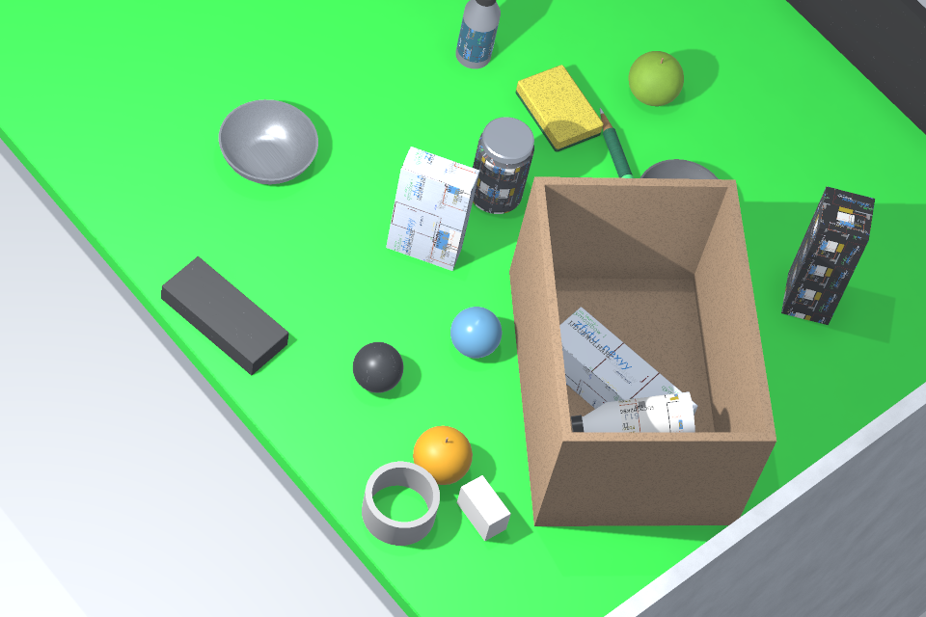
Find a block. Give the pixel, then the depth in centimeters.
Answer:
(483, 508), 312.6 centimeters

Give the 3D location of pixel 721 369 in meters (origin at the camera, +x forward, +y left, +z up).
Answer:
(3.246, -0.331, -0.078)

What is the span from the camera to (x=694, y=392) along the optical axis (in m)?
3.303

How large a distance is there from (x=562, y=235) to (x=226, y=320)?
0.448m

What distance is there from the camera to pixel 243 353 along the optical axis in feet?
10.539

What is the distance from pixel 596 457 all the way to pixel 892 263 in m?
0.653

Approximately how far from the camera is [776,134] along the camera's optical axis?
3.552 m

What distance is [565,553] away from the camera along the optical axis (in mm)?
3156

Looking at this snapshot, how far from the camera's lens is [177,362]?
4.073 metres

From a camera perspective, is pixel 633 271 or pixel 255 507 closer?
pixel 633 271

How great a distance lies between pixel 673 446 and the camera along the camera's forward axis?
3019 millimetres

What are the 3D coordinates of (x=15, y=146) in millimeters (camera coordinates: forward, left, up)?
(3378, 596, 217)

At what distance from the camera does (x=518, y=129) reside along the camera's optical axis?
10.936ft

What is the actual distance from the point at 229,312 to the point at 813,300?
771mm

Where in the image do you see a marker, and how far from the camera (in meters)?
[615,148], 3.480 meters

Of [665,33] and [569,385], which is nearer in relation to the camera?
[569,385]

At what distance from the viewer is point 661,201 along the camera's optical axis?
3.235 metres

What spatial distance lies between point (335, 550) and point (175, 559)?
0.248 meters

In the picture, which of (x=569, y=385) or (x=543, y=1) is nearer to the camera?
(x=569, y=385)
